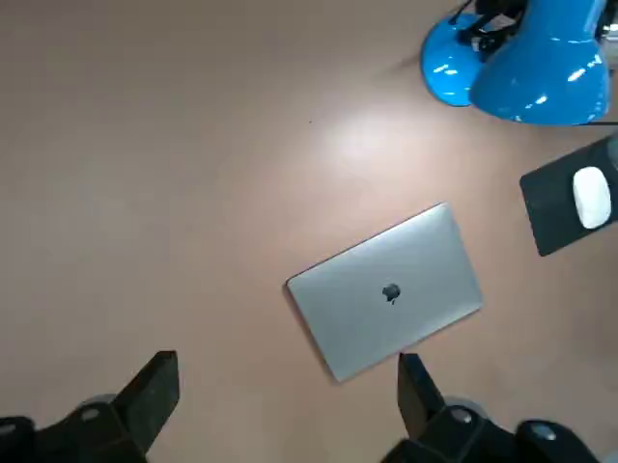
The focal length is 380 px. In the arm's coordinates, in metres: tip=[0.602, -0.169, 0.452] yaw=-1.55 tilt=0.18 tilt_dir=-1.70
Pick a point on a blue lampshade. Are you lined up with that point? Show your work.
Blue lampshade: pixel (547, 77)
Going straight down, the gripper lands at: (260, 226)
Gap right in the picture ≈ 0.232 m
Gap up in the picture ≈ 0.157 m
Picture right, in the arm's axes = (cos(yaw), sin(yaw)) = (cos(-1.55), sin(-1.55)) = (0.021, -1.000)
Picture up, in the arm's axes = (-sin(yaw), cos(yaw)) = (1.000, 0.021)
Move = gap right · picture right + gap up · picture up = 0.232 · (0.021, -1.000) + 0.157 · (1.000, 0.021) = (0.162, -0.229) m
Target = tip + move = (0.602, -0.169) + (0.162, -0.229) = (0.764, -0.398) m
Length of the move = √(0.162² + (-0.229)²) = 0.281 m
Lined up (within 0.02 m)? 0.281 ≥ 0.02, so no
